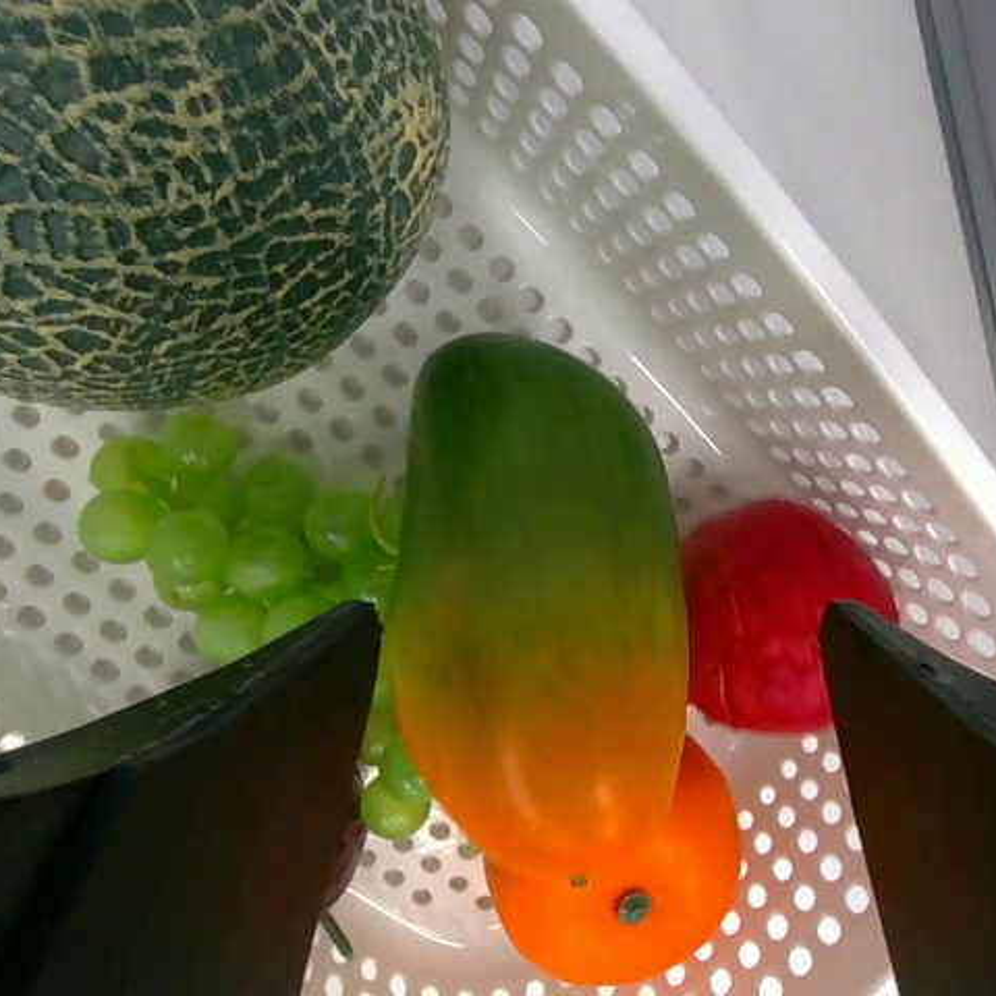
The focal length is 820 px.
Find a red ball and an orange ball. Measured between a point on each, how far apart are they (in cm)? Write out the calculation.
Red ball: at (772, 561), depth ≈ 21.5 cm
Orange ball: at (644, 911), depth ≈ 21.6 cm
Difference in the image plane ≈ 10.0 cm
Depth difference = 21.6 − 21.5 = 0.1 cm
Straight-line distance = √(difference in the image plane² + depth difference²) = √(10.0² + 0.1²) = 10.0 cm
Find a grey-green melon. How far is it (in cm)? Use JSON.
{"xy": [196, 181], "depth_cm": 11.5}
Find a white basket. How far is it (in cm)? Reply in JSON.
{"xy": [611, 227], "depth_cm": 20.8}
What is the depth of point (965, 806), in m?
0.090
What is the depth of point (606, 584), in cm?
15.0
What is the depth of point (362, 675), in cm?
13.8
